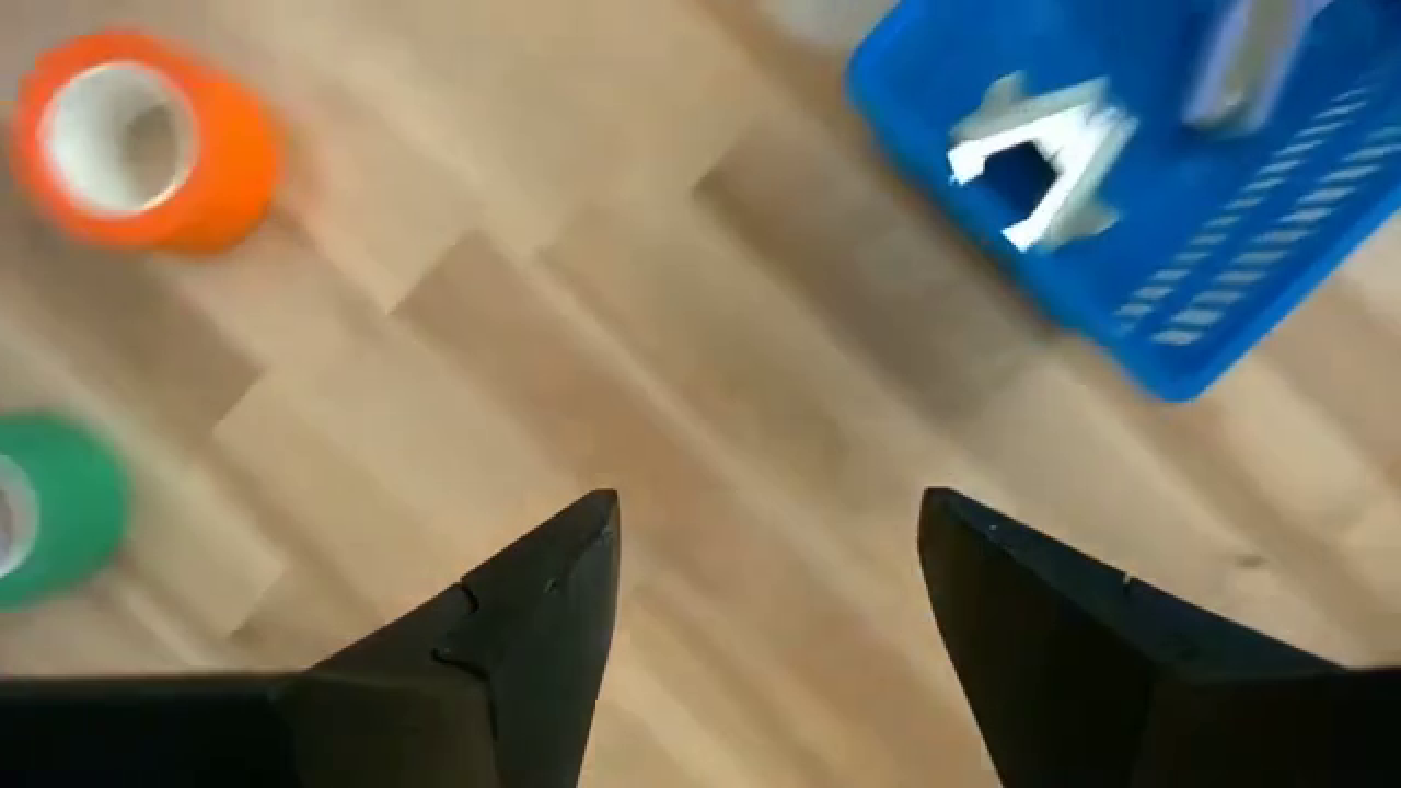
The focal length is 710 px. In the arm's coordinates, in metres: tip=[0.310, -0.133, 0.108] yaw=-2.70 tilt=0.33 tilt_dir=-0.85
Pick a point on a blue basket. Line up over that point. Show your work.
Blue basket: at (1226, 261)
Going straight down, the gripper lands at: (781, 435)
Offset right in the image ≈ 0.119 m
Offset up in the image ≈ 0.050 m
Image right, in the arm's axes = (cos(yaw), sin(yaw)) = (cos(-2.70), sin(-2.70)) = (-0.904, -0.427)
Image up, in the arm's axes = (-sin(yaw), cos(yaw)) = (0.427, -0.904)
Move = offset right × image right + offset up × image up = 0.119 × (-0.904, -0.427) + 0.050 × (0.427, -0.904) = (-0.086, -0.096) m
Goal = tip + move = (0.310, -0.133) + (-0.086, -0.096) = (0.224, -0.229) m
Length of the move = √((-0.086)² + (-0.096)²) = 0.129 m
Already lined up (within 0.02 m)? 0.129 ≥ 0.02, so no
